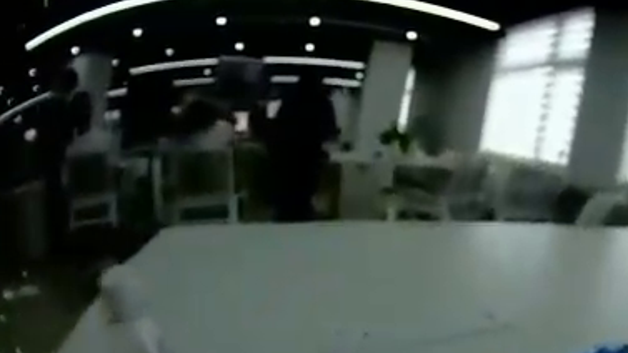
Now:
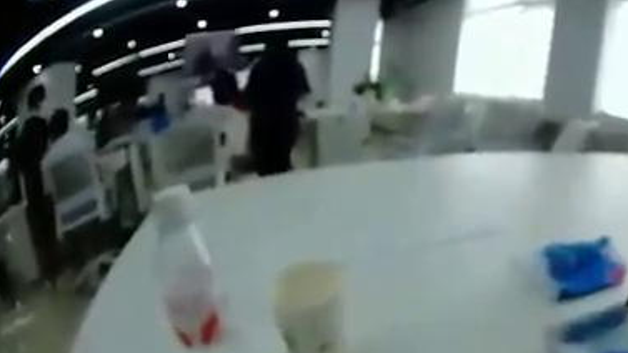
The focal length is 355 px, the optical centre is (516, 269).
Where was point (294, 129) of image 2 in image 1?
[317, 169]
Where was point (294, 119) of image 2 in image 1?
[318, 159]
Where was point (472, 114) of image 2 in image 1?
[496, 175]
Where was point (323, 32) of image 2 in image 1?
[357, 74]
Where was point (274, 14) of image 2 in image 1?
[310, 48]
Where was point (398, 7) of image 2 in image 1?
[431, 58]
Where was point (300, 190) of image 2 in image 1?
[308, 245]
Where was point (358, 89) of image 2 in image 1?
[385, 137]
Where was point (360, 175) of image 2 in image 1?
[370, 237]
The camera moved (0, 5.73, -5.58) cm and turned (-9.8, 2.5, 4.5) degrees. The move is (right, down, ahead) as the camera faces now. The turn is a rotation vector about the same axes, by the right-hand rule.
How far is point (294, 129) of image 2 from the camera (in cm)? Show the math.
In image 1: (317, 169)
Lens distortion: too large to triangulate
Estimated depth: about 204.2 cm
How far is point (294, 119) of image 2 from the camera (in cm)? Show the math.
In image 1: (318, 159)
Lens distortion: too large to triangulate
Estimated depth: about 199.3 cm
